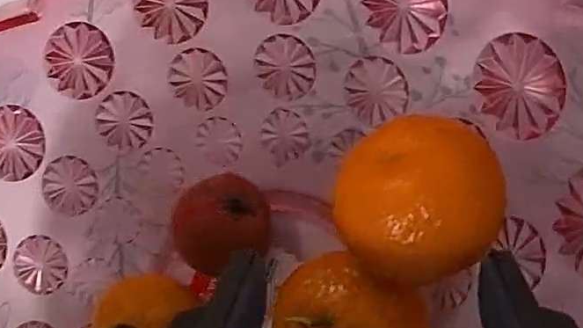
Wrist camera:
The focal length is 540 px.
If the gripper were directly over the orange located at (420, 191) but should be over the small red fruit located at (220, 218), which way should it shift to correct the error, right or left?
left
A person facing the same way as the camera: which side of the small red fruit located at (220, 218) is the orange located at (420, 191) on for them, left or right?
right
